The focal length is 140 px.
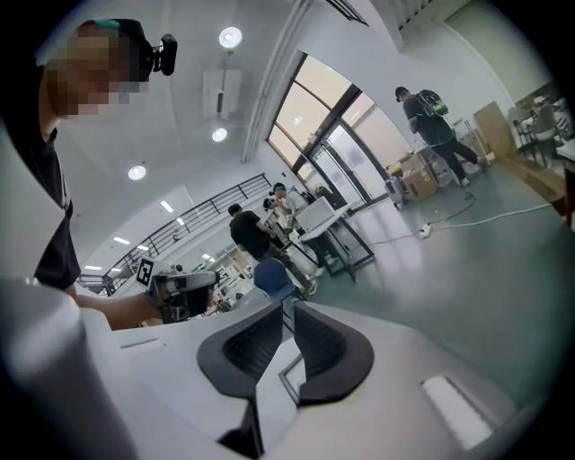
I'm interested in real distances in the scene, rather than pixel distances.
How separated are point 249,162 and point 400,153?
18.638 ft

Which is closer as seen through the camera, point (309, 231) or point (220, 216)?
point (309, 231)

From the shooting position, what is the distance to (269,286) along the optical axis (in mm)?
1574

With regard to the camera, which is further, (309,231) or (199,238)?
(199,238)

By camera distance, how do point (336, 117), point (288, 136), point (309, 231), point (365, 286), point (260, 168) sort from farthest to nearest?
point (260, 168)
point (288, 136)
point (336, 117)
point (309, 231)
point (365, 286)

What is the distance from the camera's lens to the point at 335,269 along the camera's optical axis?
73.77 inches

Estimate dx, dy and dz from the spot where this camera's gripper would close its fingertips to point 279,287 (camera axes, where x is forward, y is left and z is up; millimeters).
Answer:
(1454, 64, -597)

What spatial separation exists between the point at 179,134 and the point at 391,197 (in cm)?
652.1

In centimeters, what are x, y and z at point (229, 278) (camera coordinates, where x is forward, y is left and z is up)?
(471.6, 209.8, -168.5)

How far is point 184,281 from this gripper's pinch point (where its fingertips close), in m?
0.22

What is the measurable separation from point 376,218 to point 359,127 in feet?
7.47

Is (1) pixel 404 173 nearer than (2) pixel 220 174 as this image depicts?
Yes

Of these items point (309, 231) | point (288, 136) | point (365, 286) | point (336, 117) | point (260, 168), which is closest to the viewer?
point (365, 286)

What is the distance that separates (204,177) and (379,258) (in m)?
6.27

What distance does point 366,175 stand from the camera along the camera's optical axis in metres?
3.17

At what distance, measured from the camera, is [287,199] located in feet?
6.42

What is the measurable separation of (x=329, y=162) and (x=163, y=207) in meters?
7.14

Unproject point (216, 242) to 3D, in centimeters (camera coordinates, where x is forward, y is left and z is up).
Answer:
(481.8, 261.1, -34.6)

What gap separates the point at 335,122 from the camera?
2.86m

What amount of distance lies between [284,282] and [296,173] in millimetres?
4388

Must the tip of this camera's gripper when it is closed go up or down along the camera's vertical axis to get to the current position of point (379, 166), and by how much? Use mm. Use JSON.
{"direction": "up", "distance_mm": 1701}

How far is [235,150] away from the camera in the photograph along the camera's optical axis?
5.51 meters

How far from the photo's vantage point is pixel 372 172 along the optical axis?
9.853ft

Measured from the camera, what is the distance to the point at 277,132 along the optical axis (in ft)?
14.42

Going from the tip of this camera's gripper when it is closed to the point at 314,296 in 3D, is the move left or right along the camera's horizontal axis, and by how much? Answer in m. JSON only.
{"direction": "right", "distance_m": 0.396}

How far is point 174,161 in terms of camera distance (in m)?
4.16

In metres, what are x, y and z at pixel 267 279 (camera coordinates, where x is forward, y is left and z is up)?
(1.593, 0.225, -0.572)
